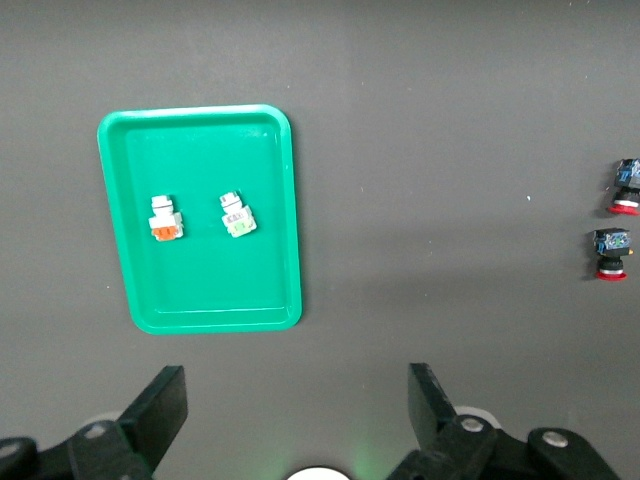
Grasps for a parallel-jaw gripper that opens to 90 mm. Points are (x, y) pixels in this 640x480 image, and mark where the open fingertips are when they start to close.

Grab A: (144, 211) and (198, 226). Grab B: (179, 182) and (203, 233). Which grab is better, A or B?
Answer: A

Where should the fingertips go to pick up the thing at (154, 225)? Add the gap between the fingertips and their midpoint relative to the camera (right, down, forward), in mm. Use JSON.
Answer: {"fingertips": [[148, 217], [188, 215]], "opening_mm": 59, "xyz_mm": [-230, -42, 575]}

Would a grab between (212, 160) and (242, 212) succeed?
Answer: No

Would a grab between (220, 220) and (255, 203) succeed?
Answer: Yes

